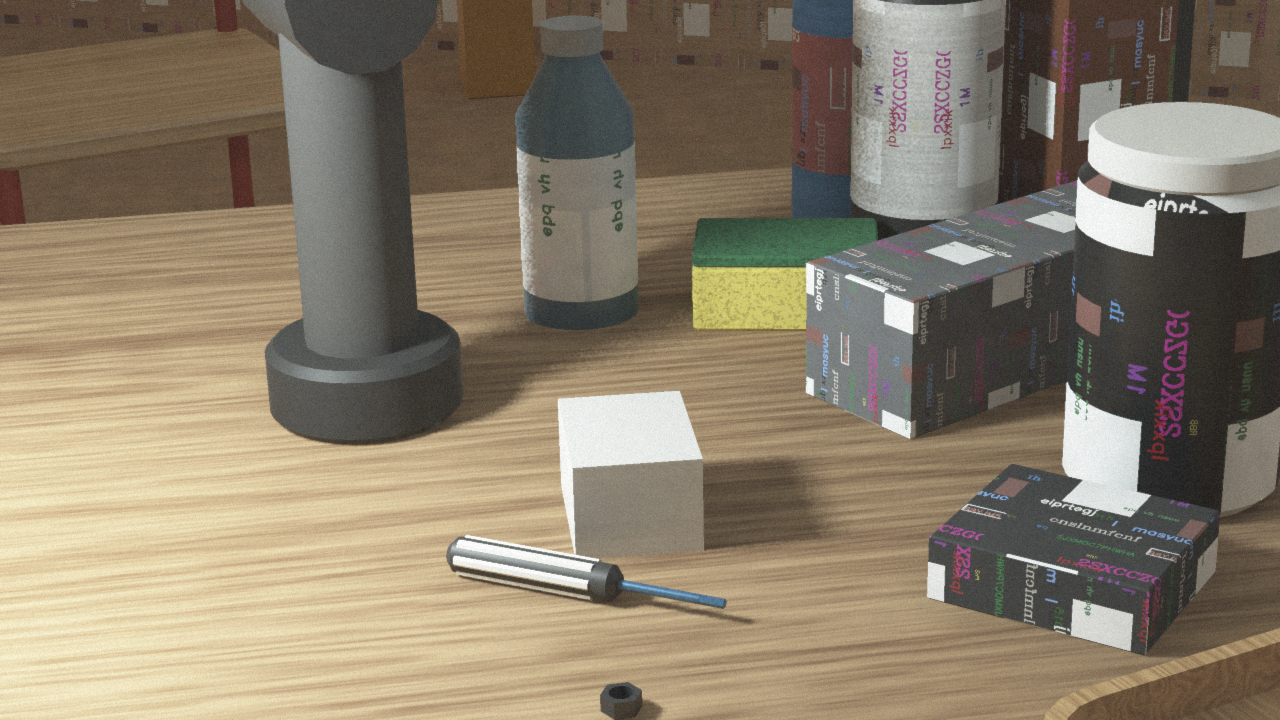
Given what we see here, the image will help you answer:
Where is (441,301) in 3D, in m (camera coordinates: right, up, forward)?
(-0.102, 0.030, 1.145)

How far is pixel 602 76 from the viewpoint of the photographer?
107.3 cm

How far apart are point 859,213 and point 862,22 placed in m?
0.100

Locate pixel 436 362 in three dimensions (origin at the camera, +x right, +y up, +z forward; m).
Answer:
(-0.090, -0.001, 0.984)

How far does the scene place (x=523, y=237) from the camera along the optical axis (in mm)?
1104

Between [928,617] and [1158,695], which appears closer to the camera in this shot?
[1158,695]

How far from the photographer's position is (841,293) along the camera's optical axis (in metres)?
0.984

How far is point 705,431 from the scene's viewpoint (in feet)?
3.236

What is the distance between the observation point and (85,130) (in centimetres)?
254.5

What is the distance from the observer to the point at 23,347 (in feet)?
3.605

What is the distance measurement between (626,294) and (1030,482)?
299 mm

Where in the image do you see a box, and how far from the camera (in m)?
(945, 315), 0.963 m

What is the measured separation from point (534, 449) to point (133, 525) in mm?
175

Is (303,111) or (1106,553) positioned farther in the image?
(303,111)

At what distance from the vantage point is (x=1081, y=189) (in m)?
0.877

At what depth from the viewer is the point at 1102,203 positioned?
33.94 inches

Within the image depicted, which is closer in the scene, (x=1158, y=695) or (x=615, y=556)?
(x=1158, y=695)

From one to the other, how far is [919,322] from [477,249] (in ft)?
1.114
